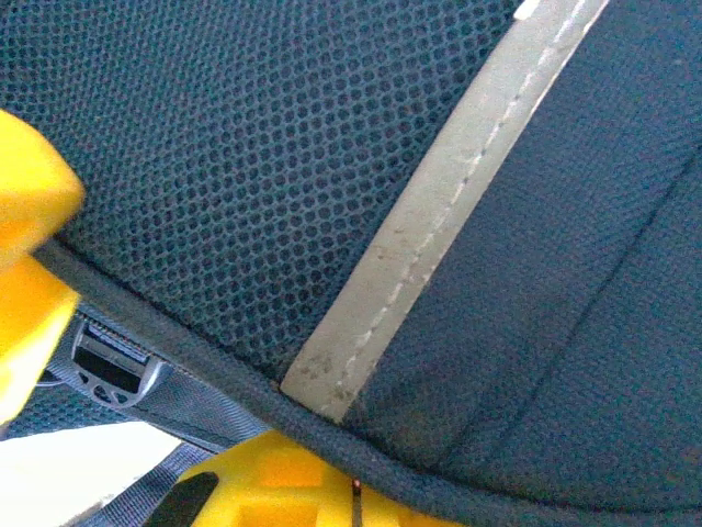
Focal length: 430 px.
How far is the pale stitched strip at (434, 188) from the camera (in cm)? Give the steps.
Real span ~ 1.2 cm
Opposite edges: (413, 175), (471, 212)
Span in pixels = sqrt((471 - 413)**2 + (212 - 175)**2) = 69 px
Distance = focal length * real span / span in pixels = 430 * 1.2 / 69 = 7.5 cm
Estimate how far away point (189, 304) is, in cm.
7.6
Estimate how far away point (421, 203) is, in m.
0.073
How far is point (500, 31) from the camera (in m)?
0.075
